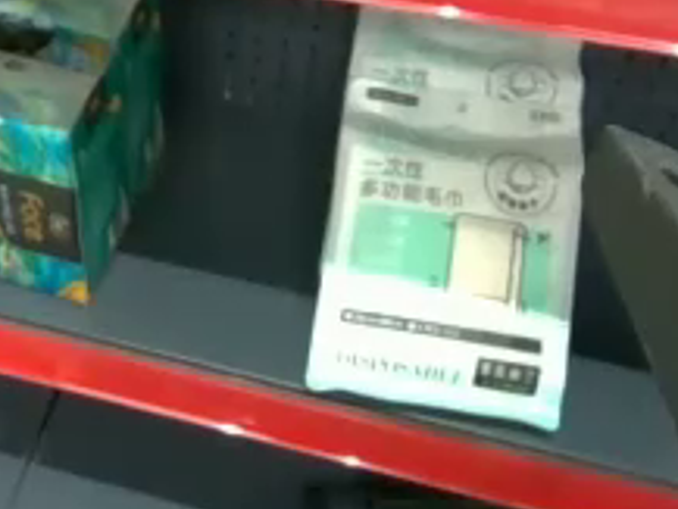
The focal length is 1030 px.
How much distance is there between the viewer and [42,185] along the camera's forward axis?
65.5 centimetres

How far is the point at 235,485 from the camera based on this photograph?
1051 millimetres

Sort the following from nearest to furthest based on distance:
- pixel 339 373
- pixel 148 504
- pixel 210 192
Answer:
pixel 339 373
pixel 210 192
pixel 148 504

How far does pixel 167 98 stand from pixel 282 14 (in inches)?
4.94

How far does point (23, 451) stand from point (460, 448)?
0.49 m

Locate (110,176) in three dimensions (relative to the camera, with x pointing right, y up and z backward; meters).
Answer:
(-0.161, 0.055, -0.719)

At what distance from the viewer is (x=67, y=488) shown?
39.72 inches

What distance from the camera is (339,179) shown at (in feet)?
2.43

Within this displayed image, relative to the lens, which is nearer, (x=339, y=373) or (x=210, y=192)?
(x=339, y=373)

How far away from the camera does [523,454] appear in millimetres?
734

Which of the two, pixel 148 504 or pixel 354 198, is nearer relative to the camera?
pixel 354 198

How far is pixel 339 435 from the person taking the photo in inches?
28.80

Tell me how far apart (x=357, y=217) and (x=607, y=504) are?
0.826 ft

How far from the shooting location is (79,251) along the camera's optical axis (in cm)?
70.2

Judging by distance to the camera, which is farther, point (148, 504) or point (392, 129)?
point (148, 504)

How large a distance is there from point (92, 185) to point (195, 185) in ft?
0.50

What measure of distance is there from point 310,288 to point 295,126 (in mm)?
150

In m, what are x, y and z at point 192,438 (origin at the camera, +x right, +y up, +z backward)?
(-0.153, -0.191, -1.071)

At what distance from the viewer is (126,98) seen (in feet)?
2.33

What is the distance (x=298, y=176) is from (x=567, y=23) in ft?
1.34

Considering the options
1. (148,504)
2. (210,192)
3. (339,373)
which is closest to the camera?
(339,373)

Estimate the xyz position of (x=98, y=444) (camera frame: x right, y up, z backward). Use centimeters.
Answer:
(-24.6, -19.6, -104.2)

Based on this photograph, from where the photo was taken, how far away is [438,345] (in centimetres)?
73.1
